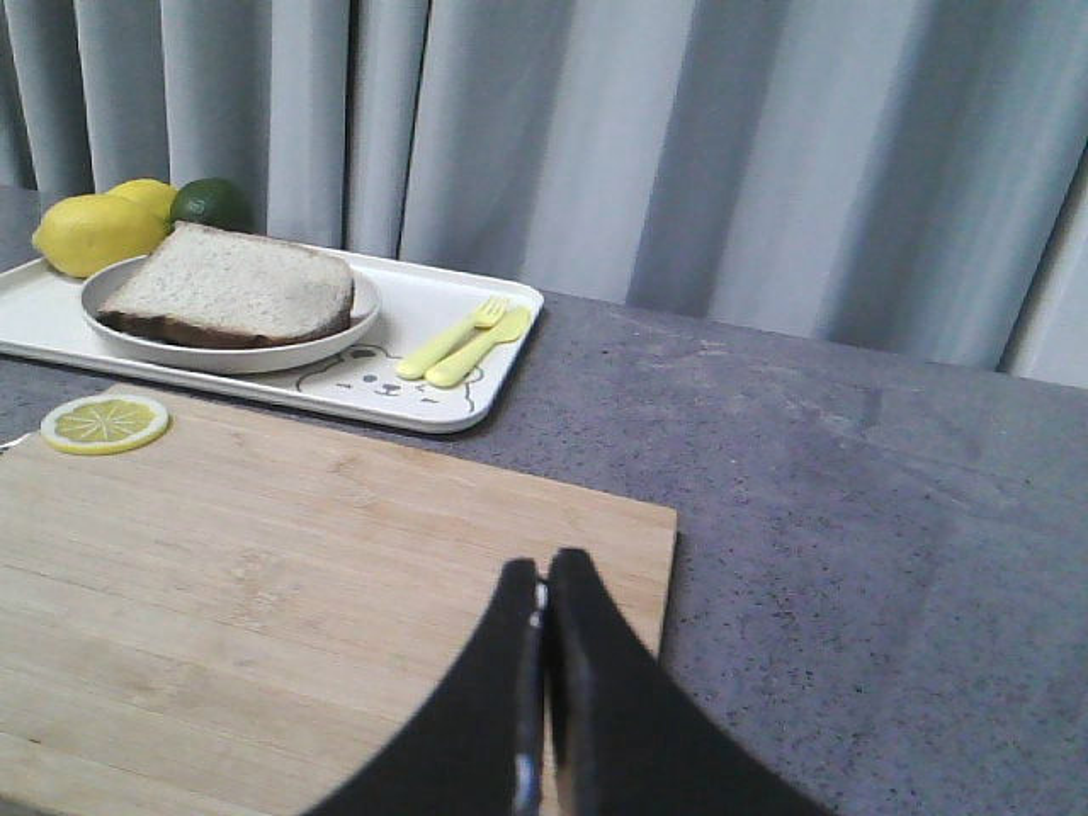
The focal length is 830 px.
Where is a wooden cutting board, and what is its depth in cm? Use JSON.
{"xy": [240, 595], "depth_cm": 34.2}
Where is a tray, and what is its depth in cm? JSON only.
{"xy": [352, 383], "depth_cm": 54.4}
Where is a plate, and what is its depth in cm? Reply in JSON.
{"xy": [216, 361], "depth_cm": 51.0}
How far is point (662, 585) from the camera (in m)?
0.378
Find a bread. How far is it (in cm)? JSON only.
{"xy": [213, 288], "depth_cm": 54.0}
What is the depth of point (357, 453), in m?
0.446
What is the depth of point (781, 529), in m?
0.460
